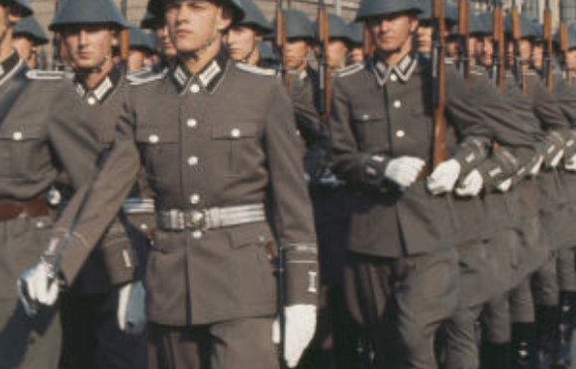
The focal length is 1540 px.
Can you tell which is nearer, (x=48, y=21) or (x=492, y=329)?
(x=492, y=329)

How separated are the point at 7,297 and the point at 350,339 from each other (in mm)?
3812

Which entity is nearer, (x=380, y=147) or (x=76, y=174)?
(x=76, y=174)

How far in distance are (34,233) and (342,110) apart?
7.00 ft

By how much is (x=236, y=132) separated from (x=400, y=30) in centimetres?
198

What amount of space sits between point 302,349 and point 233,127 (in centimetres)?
78

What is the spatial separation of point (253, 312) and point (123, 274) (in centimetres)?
99

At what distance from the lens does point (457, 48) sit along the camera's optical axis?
7906 mm

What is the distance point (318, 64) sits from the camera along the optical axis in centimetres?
950

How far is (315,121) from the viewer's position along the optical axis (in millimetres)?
8352

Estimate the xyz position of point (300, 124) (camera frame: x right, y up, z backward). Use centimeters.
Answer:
(7, 33, -833)

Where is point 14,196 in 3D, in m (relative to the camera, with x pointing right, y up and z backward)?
(-0.94, -0.04, -5.28)

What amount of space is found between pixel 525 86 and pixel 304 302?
5.40 m

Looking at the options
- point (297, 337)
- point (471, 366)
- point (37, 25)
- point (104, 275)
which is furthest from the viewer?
point (37, 25)

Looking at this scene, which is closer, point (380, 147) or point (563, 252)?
point (380, 147)

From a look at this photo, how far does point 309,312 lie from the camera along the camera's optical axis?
4.98 m

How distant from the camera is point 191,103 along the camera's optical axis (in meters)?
5.21

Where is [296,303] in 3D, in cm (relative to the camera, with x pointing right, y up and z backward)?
(3, -38, -499)

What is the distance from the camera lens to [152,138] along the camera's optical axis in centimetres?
524

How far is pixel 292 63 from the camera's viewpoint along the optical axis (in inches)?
371

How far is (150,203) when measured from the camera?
22.6 ft

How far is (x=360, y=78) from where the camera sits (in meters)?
6.98

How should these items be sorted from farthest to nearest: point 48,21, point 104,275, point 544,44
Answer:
1. point 48,21
2. point 544,44
3. point 104,275
